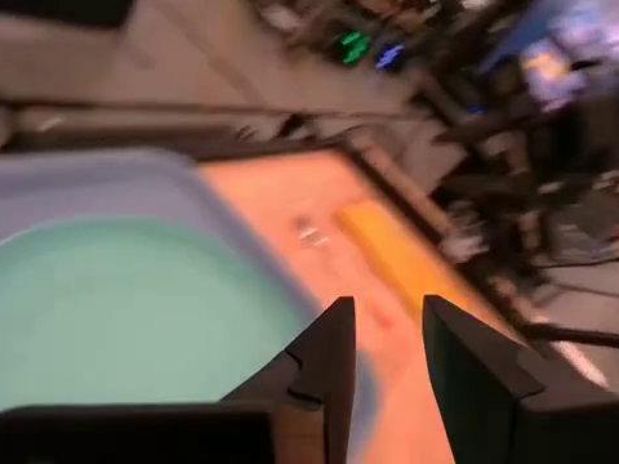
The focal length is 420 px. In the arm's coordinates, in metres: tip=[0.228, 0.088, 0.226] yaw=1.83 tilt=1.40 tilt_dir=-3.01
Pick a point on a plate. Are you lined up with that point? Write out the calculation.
Plate: pixel (98, 321)
Spot straight below the gripper: below the image
Offset right in the image ≈ -0.070 m
Offset up in the image ≈ 0.134 m
Image right, in the arm's axes = (cos(yaw), sin(yaw)) = (cos(1.83), sin(1.83)) = (-0.256, 0.967)
Image up, in the arm's axes = (-sin(yaw), cos(yaw)) = (-0.967, -0.256)
Move = offset right × image right + offset up × image up = -0.070 × (-0.256, 0.967) + 0.134 × (-0.967, -0.256) = (-0.112, -0.102) m
New position = tip + move = (0.228, 0.088) + (-0.112, -0.102) = (0.116, -0.014) m
Length of the move = √((-0.112)² + (-0.102)²) = 0.151 m
Lined up (within 0.02 m)? 0.151 ≥ 0.02, so no
